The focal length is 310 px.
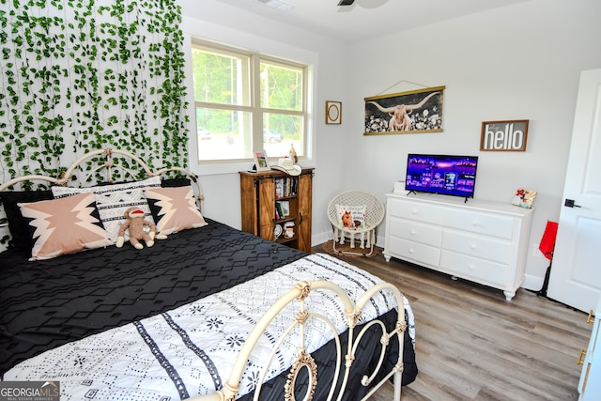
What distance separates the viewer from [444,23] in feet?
10.7

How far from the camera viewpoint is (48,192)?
6.79 ft

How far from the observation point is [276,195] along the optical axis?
11.1ft

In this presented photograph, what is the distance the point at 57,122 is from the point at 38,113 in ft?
0.38

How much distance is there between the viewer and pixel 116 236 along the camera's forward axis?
2111 mm

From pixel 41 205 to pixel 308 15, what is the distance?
2.79 m

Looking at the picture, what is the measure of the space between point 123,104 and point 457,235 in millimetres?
3148

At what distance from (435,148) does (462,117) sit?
1.34ft

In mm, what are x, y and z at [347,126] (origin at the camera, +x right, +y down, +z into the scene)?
(646, -1010, 4270)

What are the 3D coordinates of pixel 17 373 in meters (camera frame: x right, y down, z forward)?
(-0.85, 0.52, 0.94)

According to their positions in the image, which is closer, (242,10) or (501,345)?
(501,345)

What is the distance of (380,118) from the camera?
390 centimetres

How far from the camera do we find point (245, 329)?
1123 mm

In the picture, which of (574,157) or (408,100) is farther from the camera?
(408,100)

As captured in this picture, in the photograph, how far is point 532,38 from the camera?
2758mm

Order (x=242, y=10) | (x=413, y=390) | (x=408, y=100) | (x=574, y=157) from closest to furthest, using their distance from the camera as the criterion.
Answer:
1. (x=413, y=390)
2. (x=574, y=157)
3. (x=242, y=10)
4. (x=408, y=100)

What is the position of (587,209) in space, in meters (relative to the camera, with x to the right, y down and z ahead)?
(2.27, 0.07, 2.48)

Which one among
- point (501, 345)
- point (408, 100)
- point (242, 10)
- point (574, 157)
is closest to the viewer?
point (501, 345)

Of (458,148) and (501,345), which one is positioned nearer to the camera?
(501,345)

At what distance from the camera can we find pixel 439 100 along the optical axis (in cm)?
338

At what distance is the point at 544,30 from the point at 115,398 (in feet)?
12.3

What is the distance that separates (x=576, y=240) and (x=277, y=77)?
323 centimetres

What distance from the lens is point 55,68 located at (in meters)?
2.13
